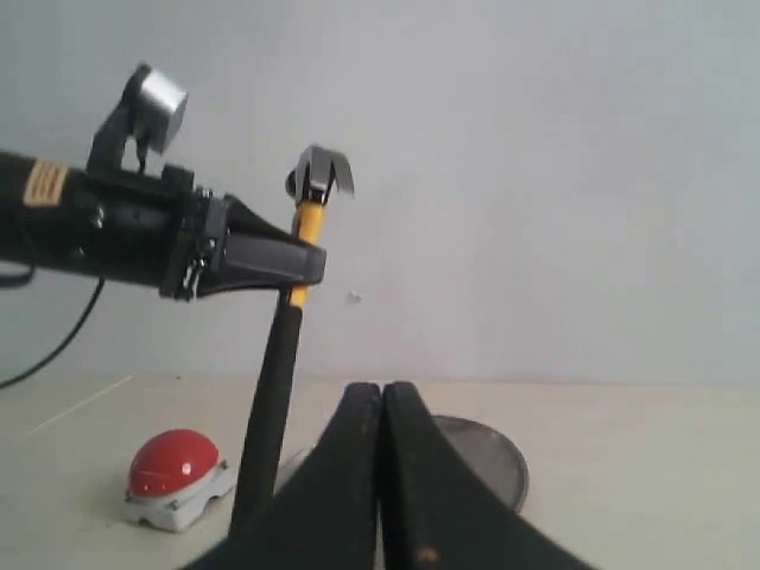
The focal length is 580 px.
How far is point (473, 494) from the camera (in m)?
0.077
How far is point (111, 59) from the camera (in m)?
0.857
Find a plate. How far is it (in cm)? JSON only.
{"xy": [493, 457], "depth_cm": 56.9}
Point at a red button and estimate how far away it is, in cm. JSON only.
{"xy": [173, 461], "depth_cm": 58.9}
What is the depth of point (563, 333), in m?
0.692
